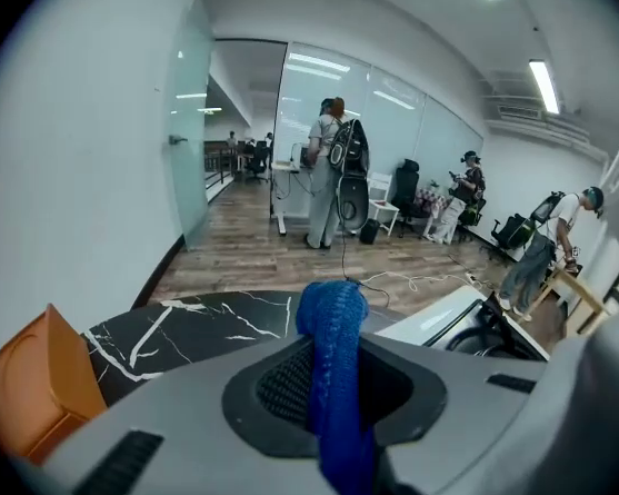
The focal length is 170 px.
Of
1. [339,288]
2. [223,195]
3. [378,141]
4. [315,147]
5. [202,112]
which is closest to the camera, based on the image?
[339,288]

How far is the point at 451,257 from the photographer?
199.0 cm

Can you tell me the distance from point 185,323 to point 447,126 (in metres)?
3.867

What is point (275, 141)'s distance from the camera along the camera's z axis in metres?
1.934

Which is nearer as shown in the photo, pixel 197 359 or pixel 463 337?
pixel 463 337

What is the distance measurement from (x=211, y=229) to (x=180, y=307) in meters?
2.007

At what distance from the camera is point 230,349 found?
17.4 centimetres

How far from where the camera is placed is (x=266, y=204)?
2.878 m

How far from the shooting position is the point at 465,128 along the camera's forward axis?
1997 millimetres

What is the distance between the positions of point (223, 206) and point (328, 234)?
1.922 meters

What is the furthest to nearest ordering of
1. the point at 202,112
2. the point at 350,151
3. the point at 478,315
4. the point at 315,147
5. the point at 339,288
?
the point at 202,112 → the point at 315,147 → the point at 350,151 → the point at 478,315 → the point at 339,288

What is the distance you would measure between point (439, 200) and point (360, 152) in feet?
6.685

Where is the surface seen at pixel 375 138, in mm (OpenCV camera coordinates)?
(936, -1620, 2117)

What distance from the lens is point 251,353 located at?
0.252 feet

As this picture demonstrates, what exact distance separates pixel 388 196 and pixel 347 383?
2.923 m

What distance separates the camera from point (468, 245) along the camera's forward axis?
8.030 feet

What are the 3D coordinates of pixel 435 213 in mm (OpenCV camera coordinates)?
(1996, -564, 2248)

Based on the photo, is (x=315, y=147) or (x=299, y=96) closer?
(x=315, y=147)

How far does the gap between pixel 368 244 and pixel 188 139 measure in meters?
2.335

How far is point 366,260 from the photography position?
1.733 m

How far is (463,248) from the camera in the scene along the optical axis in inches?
91.04

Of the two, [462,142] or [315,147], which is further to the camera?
[462,142]

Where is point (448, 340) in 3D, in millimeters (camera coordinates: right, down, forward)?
(122, 84, 109)
